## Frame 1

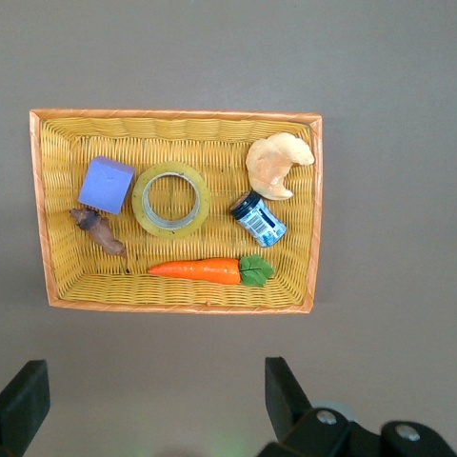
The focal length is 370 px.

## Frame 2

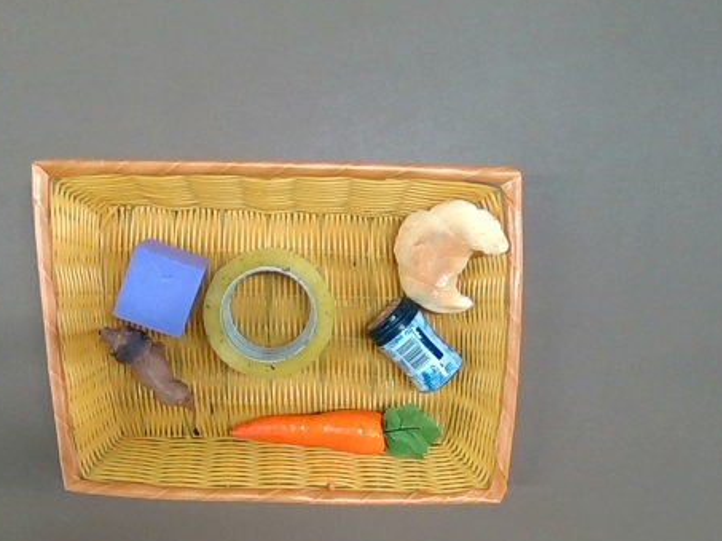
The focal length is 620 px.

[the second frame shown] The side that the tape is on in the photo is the left.
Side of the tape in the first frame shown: left.
